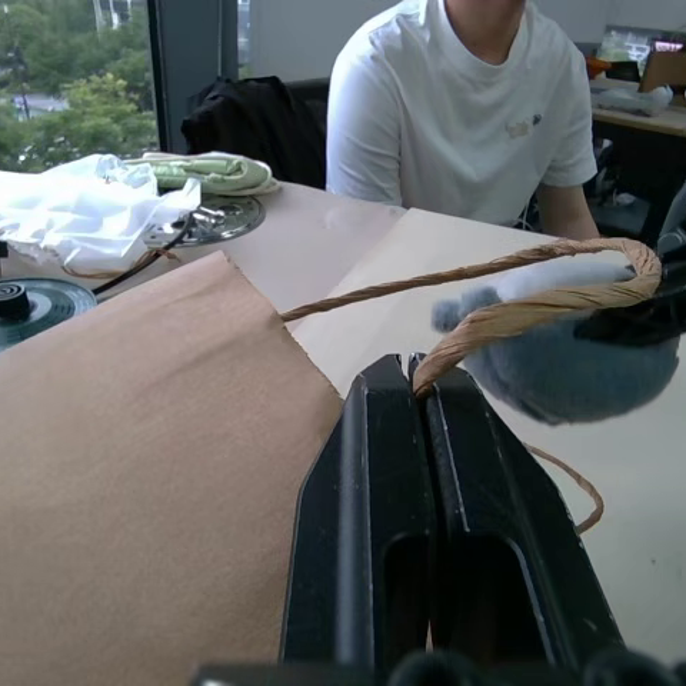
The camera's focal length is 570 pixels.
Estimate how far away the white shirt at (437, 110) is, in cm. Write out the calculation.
Physical size ≈ 41.0 cm
Opposite edges: (330, 107), (591, 116)
Apparent size = √((591 − 330)² + (116 − 107)²) = 261 px
Depth = focal length × physical size / apparent size = 570 × 41.0 / 261 = 89.5 cm
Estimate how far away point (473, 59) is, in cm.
79.8
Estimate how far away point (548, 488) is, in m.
0.066
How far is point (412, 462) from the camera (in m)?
0.066
